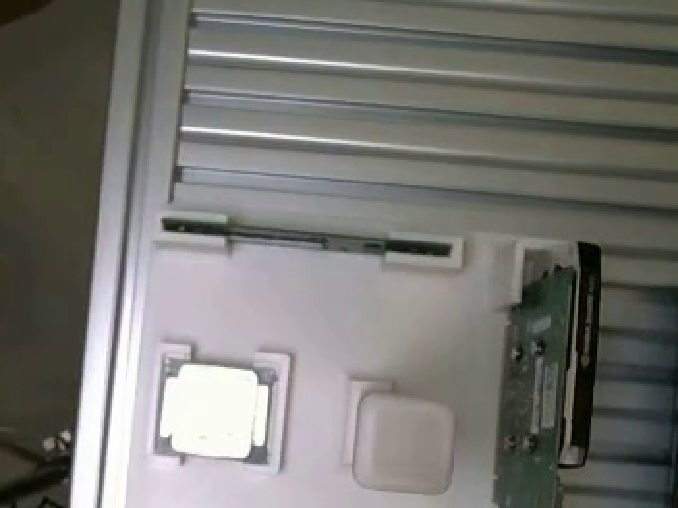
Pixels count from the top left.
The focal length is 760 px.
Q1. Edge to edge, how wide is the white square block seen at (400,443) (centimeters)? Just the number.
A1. 2.9

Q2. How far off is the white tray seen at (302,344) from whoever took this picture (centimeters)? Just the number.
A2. 37.1

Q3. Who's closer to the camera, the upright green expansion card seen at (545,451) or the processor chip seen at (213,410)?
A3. upright green expansion card

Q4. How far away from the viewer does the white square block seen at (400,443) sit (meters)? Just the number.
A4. 0.228

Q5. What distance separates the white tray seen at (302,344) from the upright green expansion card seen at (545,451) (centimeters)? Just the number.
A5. 12.5

